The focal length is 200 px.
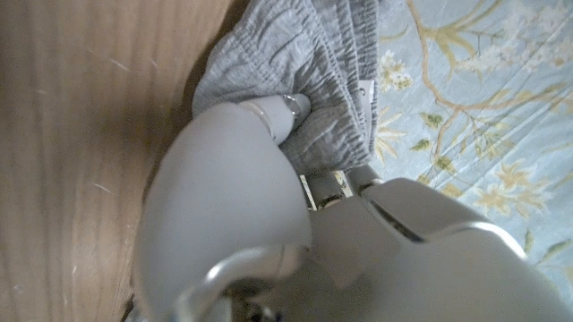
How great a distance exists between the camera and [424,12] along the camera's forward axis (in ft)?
1.26

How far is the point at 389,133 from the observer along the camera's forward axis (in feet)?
1.44

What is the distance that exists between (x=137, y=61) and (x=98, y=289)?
6.64 inches

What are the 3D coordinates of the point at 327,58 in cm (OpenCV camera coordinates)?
(2.7, -5.9, 11.9)

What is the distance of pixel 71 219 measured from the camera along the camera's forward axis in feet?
0.35

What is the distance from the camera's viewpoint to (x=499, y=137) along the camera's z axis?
367 mm

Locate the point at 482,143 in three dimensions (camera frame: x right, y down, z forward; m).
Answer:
(0.379, -0.039, 0.378)

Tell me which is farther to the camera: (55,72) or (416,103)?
(416,103)

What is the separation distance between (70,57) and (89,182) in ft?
0.19

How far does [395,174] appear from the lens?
44.8 cm

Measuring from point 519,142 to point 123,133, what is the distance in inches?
22.30

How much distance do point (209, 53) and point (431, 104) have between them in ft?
1.47

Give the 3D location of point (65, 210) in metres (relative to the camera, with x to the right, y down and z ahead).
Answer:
(-0.110, 0.021, 0.102)

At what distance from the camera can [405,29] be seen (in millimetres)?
401

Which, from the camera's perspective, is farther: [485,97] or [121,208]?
[485,97]

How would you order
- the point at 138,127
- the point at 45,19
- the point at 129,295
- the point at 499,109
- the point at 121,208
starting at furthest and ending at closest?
1. the point at 499,109
2. the point at 129,295
3. the point at 121,208
4. the point at 138,127
5. the point at 45,19

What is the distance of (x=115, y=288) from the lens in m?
0.18

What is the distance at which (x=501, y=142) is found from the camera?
0.37 meters

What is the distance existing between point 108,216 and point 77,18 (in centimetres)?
10.2

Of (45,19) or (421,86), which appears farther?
(421,86)

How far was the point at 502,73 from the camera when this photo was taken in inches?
13.86

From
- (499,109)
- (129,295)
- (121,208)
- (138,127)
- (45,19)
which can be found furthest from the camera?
(499,109)

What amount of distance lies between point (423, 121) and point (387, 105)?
3.03 inches
